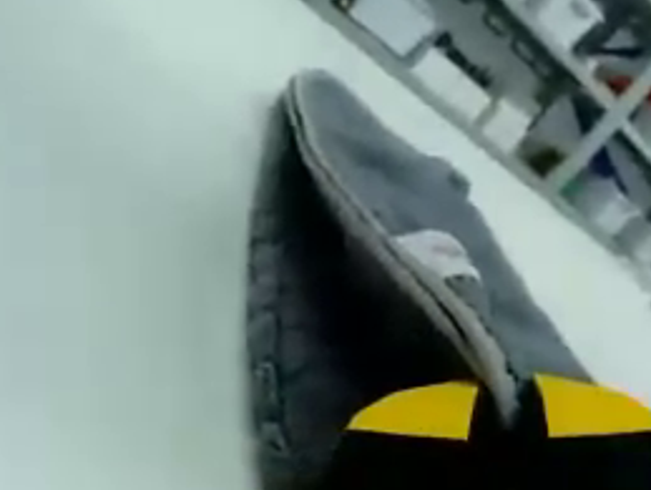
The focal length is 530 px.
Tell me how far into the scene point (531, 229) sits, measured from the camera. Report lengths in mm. About 743 mm.
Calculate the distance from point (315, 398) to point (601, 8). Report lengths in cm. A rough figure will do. Looks like 328 cm.
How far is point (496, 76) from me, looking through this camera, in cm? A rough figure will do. 287 cm.
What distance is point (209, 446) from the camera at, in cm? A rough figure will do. 12 cm.
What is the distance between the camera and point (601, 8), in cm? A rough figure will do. Close to 263 cm.
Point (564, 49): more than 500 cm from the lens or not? No
